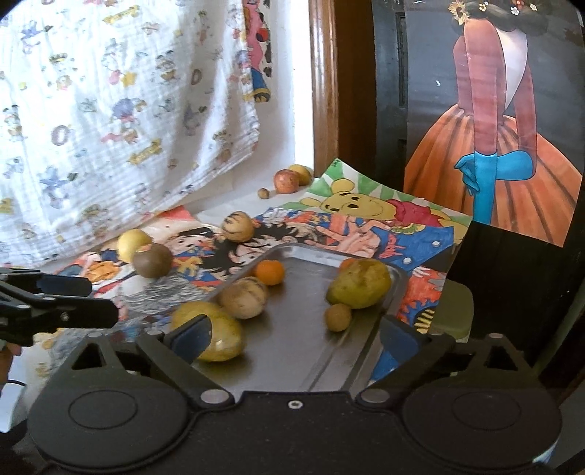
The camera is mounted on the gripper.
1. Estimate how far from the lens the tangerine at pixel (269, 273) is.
33.6 cm
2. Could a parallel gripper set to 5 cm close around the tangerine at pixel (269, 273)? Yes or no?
Yes
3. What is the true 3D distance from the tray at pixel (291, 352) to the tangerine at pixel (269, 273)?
11.5 cm
